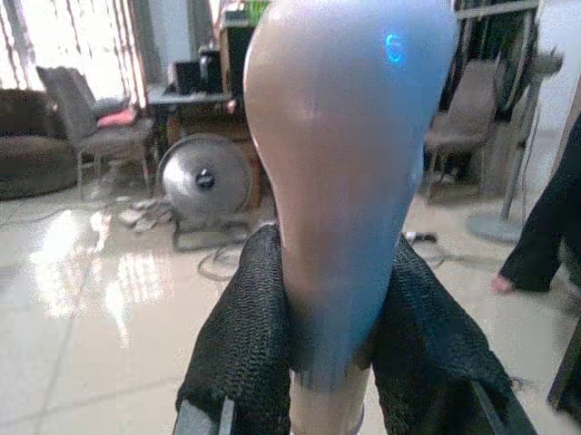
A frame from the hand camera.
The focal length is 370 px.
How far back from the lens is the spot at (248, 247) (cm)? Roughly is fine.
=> Approximately 8 centimetres
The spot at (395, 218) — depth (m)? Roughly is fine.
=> Approximately 0.06 metres
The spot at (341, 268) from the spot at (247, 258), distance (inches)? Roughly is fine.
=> Approximately 1 inch
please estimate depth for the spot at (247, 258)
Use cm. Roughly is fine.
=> Approximately 8 centimetres
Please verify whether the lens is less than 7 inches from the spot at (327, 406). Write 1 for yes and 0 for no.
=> 1
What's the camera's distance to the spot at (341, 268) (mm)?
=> Approximately 61 millimetres
